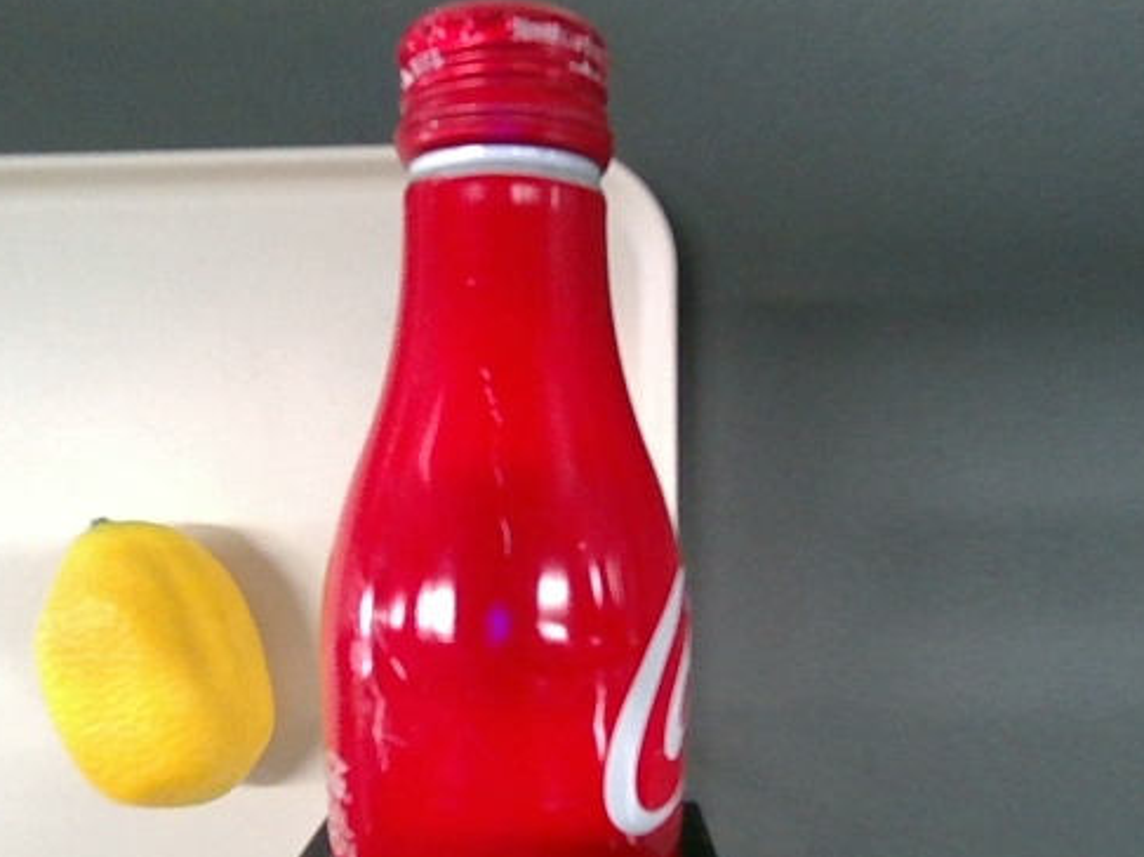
Query: Sweeping the yellow lemon away from the red coke bottle @ (507,599) means moving it which way in the image, right or left?
Result: left
Query: Adding atmospheric haze in post, where far objects fade toward gray, which of the yellow lemon or the red coke bottle @ (507,599) would keep more of its original color?
Result: the red coke bottle
Query: Towing the red coke bottle @ (507,599) and the yellow lemon away from the lens together, is the red coke bottle @ (507,599) the trailing one?
Result: yes
Query: Which side should I shove the yellow lemon from, left or right, so it slides out of the frame across the more distant side edge?
Result: left
Query: Which side of the image is free of the beige tray @ (45,344), right or left?
Result: right
